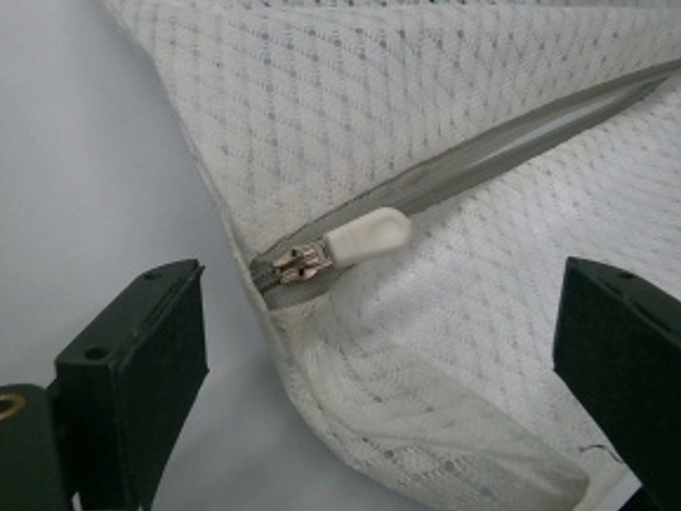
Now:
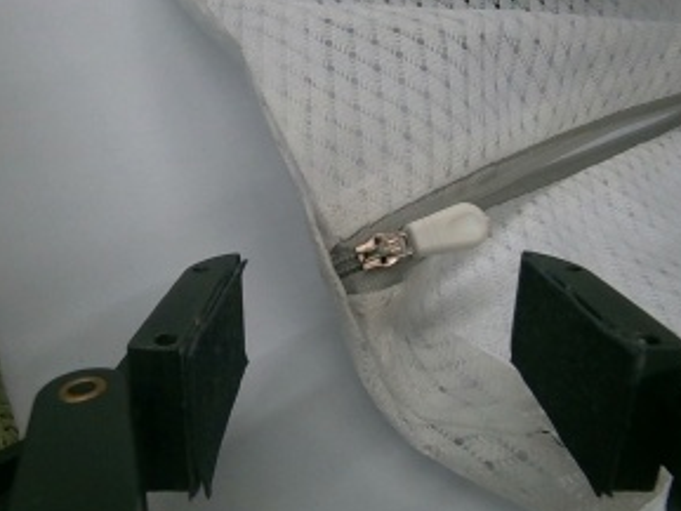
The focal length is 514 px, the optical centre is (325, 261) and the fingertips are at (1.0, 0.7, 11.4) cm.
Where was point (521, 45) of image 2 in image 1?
[445, 40]
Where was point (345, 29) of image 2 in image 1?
[259, 35]
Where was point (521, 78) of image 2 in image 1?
[447, 74]
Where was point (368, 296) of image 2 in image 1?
[288, 311]
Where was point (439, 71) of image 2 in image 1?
[357, 73]
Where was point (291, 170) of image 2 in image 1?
[207, 185]
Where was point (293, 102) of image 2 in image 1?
[207, 114]
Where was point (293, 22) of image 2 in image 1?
[206, 31]
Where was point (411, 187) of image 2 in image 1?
[331, 194]
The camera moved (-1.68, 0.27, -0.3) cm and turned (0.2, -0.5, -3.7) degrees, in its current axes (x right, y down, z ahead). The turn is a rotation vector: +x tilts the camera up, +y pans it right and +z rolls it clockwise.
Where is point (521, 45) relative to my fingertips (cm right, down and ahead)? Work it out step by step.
Match in image 1: (445, 40)
Lens distortion: small
Corrected for the turn = (445, 40) rotated by (-0.2, 0.5, 3.7) degrees = (464, 50)
Parallax in x = 464 - 521 = -57 px
Pixels from centre = 464 - 325 = 139 px
Depth = (focal length * move right - pixels from centre * move ahead) / parallax = (514 * (-1.68) - 139 * (-0.3)) / (-57) = (-863.52 - (-41.7)) / (-57) = -821.82 / (-57) = 14.4 cm
Right of the camera = (x - centre x) * depth / focal length = (521 - 325) * 14.4 / 514 = 5.5 cm
Down from the camera = (y - centre y) * depth / focal length = (45 - 261) * 14.4 / 514 = -6.1 cm
Offset = (right, down, depth) - fingertips = (5.5, -6.1, 14.4) - (1.0, 0.7, 11.4) = (4.5, -6.8, 3.0) cm
If I closed now, would that point be between the fingertips? no
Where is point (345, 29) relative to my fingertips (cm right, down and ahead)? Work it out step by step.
Match in image 1: (259, 35)
Lens distortion: small
Corrected for the turn = (259, 35) rotated by (-0.2, 0.5, 3.7) degrees = (278, 34)
Parallax in x = 278 - 345 = -67 px
Pixels from centre = 278 - 325 = -47 px
Depth = (focal length * move right - pixels from centre * move ahead) / parallax = (514 * (-1.68) - (-47) * (-0.3)) / (-67) = (-863.52 - 14.1) / (-67) = -877.62 / (-67) = 13.1 cm
Right of the camera = (x - centre x) * depth / focal length = (345 - 325) * 13.1 / 514 = 0.5 cm
Down from the camera = (y - centre y) * depth / focal length = (29 - 261) * 13.1 / 514 = -5.9 cm
Offset = (right, down, depth) - fingertips = (0.5, -5.9, 13.1) - (1.0, 0.7, 11.4) = (-0.5, -6.6, 1.7) cm
If I closed now, would that point be between the fingertips? no
